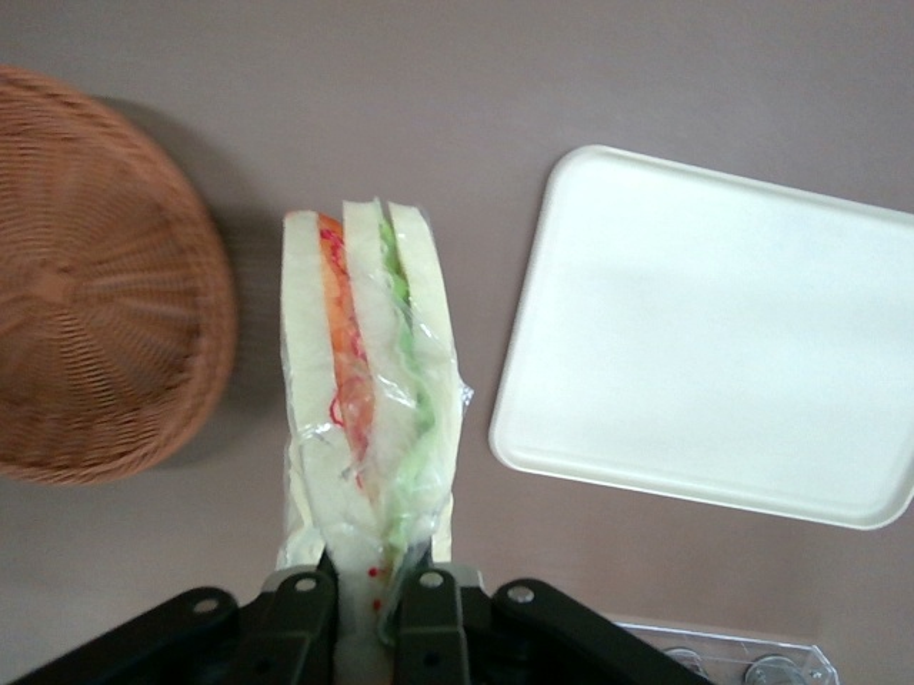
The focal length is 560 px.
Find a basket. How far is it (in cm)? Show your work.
Pixel: (102, 286)
Endpoints: (118, 113), (118, 477)
Apparent size = 477 - 113 = 364 px
Real size ≈ 26.1 cm
Depth = focal length × real size / apparent size = 560 × 26.1 / 364 = 40.2 cm
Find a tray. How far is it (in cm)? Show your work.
Pixel: (713, 337)
Endpoints: (695, 500), (750, 181)
Apparent size = √((750 - 695)² + (500 - 181)²) = 324 px
Real size ≈ 27.4 cm
Depth = focal length × real size / apparent size = 560 × 27.4 / 324 = 47.4 cm
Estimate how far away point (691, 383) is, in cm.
46.3
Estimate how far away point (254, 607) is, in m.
0.114
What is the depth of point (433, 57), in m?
0.390
